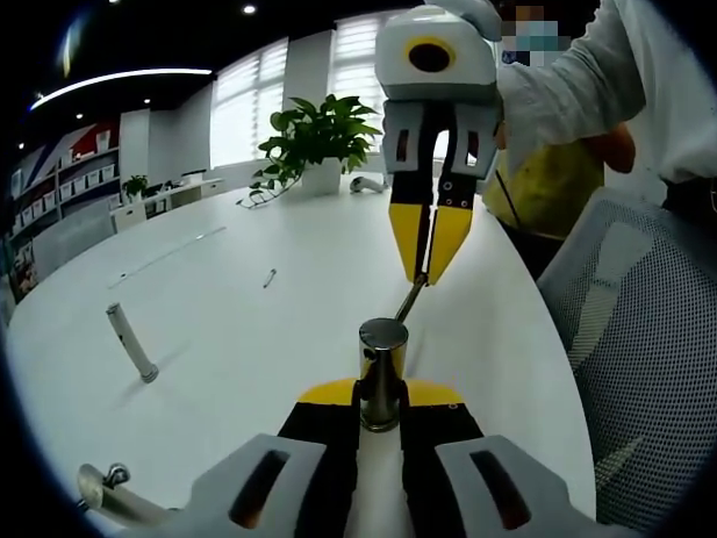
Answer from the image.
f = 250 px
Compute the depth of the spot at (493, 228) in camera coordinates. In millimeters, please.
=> Approximately 476mm.
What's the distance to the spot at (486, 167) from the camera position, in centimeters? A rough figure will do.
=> Approximately 12cm.
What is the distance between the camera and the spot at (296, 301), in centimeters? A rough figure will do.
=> Approximately 23cm.
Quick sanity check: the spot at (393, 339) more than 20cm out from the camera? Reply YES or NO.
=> NO.
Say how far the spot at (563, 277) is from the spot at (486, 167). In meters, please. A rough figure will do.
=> Approximately 0.20m.
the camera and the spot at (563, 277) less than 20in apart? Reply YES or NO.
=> YES.
